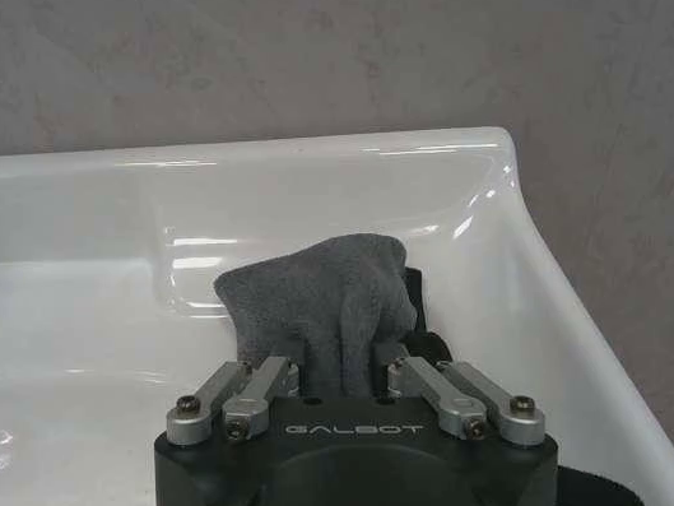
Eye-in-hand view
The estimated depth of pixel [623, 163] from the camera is 34 cm.
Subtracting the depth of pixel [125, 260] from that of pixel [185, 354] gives -5 cm.
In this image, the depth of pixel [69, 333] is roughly 28 cm.
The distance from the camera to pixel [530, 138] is 32 cm.
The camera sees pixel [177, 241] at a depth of 30 cm.
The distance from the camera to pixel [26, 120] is 30 cm.
